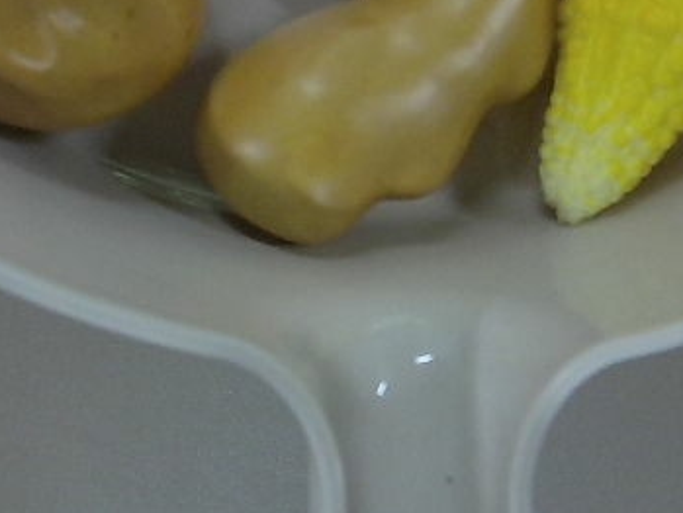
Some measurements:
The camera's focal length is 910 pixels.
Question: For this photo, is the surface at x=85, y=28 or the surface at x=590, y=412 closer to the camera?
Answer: surface at x=85, y=28

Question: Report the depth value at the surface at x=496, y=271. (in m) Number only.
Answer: 0.151

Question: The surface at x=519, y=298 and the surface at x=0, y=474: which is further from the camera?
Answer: surface at x=0, y=474

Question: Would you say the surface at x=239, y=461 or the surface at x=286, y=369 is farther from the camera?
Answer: surface at x=239, y=461

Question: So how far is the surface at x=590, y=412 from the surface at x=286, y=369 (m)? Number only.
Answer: 0.284

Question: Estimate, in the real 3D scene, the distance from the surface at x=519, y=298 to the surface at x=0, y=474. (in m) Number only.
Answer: 0.301

